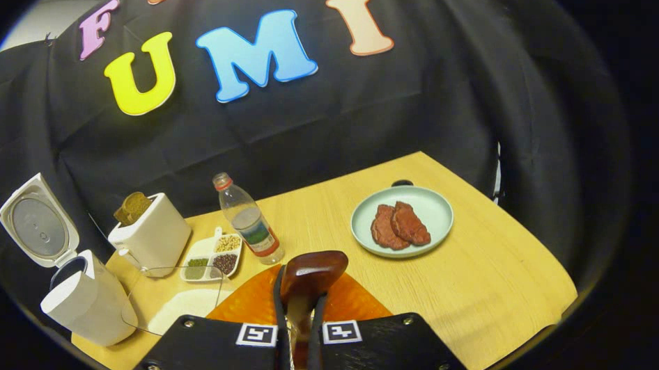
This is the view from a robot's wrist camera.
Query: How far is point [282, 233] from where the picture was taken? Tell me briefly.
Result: Measured from the camera, point [282, 233] is 0.498 m away.
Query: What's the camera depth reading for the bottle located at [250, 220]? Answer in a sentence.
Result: The camera sees the bottle located at [250, 220] at a depth of 0.354 m.
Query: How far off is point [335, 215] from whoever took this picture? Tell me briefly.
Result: The distance from the camera to point [335, 215] is 0.510 m.
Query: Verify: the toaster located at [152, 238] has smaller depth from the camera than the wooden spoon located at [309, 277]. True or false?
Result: False.
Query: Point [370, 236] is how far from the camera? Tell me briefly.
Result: Measured from the camera, point [370, 236] is 0.415 m away.
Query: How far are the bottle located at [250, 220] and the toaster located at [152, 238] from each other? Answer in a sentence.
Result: The segment joining the bottle located at [250, 220] and the toaster located at [152, 238] has a length of 0.284 m.
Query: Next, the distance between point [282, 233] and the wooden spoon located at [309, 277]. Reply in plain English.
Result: Straight-line distance, point [282, 233] to the wooden spoon located at [309, 277]: 0.426 m.
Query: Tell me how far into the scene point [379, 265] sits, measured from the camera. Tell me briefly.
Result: The range from the camera to point [379, 265] is 0.356 m.
